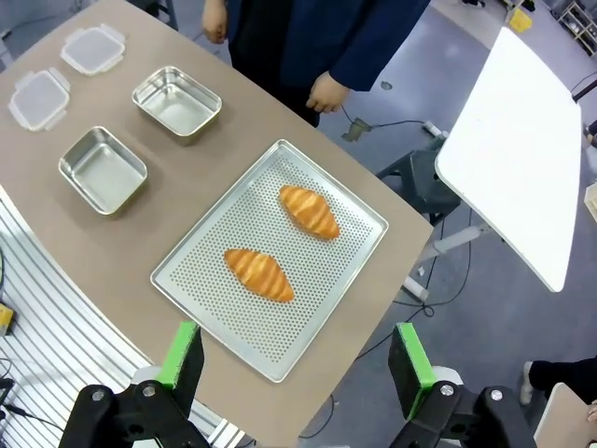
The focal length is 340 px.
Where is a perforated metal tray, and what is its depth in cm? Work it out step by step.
Pixel: (268, 333)
Endpoints: (211, 207), (335, 306)
Apparent size = √((335 − 211)² + (306 − 207)²) = 159 px
Real size ≈ 31.1 cm
Distance = focal length × real size / apparent size = 340 × 31.1 / 159 = 66.5 cm
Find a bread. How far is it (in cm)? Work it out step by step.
Pixel: (257, 271)
Endpoints: (239, 249), (284, 302)
Apparent size = √((284 − 239)² + (302 − 249)²) = 70 px
Real size ≈ 12.6 cm
Distance = focal length × real size / apparent size = 340 × 12.6 / 70 = 61.2 cm
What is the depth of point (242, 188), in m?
0.678
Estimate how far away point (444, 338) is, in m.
1.605
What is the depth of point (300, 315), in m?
0.630
